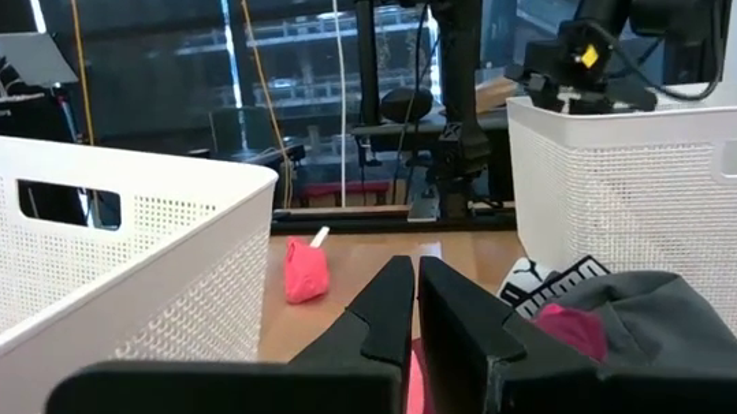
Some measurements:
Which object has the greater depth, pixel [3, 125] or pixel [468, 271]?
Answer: Of pixel [3, 125] and pixel [468, 271], the one farther from the camera is pixel [3, 125].
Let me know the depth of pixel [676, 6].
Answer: The range from the camera to pixel [676, 6] is 44.7cm.
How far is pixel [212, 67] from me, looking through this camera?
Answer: Along the camera's viewing axis, pixel [212, 67] is 317.6cm out.
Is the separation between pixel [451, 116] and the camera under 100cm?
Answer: Yes.
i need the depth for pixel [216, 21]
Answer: Measured from the camera, pixel [216, 21] is 309.9cm away.
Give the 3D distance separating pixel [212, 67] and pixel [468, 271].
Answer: distance from pixel [212, 67] to pixel [468, 271] is roughly 307.1cm
